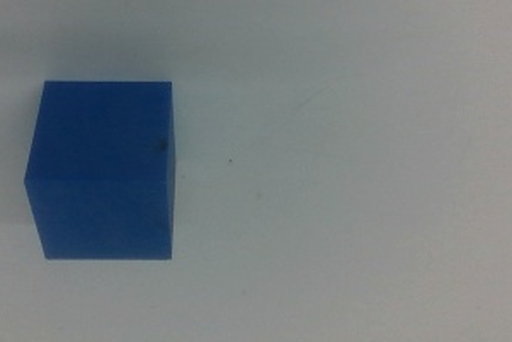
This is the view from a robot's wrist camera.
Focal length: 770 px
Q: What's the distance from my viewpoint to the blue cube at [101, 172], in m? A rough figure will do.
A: It's 0.26 m away.
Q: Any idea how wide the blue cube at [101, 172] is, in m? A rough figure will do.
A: About 0.05 m, judging by the image.
